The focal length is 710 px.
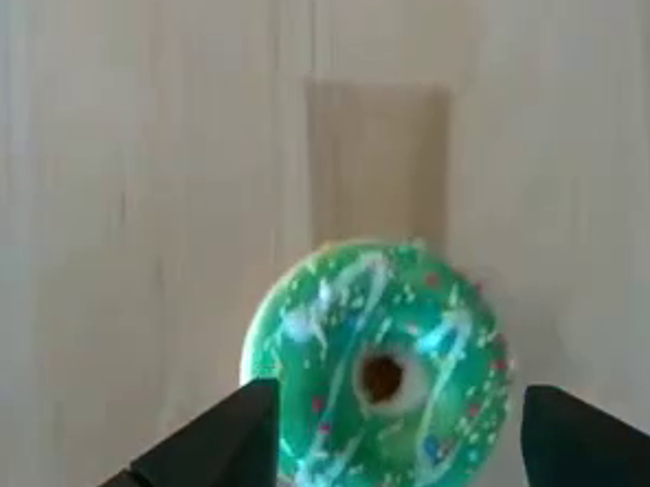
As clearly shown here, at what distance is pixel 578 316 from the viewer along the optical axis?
0.502 feet

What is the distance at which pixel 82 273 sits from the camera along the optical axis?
126mm

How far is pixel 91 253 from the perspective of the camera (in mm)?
127

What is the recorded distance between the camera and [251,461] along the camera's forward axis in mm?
85

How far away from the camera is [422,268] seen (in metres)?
0.123

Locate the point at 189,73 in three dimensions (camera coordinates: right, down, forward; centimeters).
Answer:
(-2.5, -3.2, 13.7)

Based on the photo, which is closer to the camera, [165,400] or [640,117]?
[165,400]

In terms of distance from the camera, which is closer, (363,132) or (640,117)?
(363,132)

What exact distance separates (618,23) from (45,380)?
146 millimetres

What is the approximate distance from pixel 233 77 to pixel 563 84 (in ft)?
0.243

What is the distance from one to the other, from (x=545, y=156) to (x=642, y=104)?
0.031 m

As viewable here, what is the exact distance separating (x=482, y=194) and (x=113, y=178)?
2.92 inches

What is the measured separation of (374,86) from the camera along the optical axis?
147 millimetres

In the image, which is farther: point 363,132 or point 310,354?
point 363,132

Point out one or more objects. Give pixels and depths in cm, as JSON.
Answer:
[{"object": "green mini donut", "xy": [376, 369], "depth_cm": 12.2}]

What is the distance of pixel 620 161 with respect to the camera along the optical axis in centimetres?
16.2

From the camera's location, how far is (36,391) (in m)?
0.121

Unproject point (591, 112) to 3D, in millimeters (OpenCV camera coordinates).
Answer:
(61, -29, 162)
